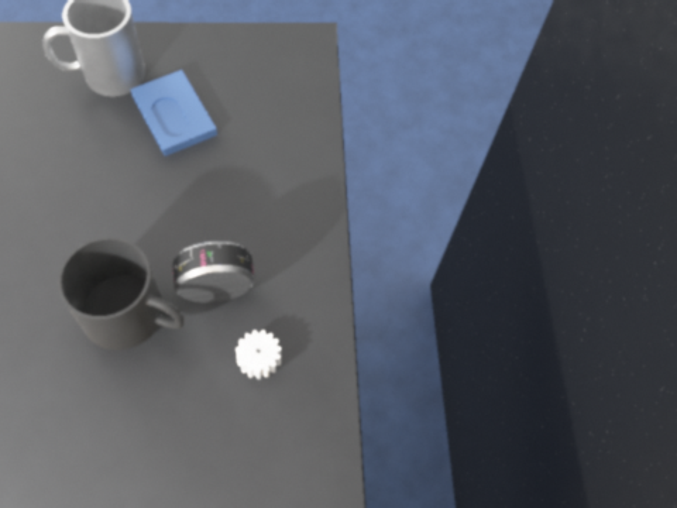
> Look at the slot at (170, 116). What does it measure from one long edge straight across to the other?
0.034 m
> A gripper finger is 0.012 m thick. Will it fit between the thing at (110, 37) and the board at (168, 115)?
no
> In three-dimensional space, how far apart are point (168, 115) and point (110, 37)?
0.115 m
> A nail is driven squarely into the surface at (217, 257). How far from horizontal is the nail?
79°
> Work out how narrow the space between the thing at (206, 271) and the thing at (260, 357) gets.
0.046 m
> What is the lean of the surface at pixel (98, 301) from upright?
90°
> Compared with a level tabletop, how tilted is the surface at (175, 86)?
0°
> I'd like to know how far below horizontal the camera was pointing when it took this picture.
63°
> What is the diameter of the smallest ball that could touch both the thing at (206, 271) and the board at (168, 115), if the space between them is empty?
0.170 m
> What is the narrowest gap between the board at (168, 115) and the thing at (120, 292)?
0.163 m
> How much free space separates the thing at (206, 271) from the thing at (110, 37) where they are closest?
0.277 m
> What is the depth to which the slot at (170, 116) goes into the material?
0.004 m
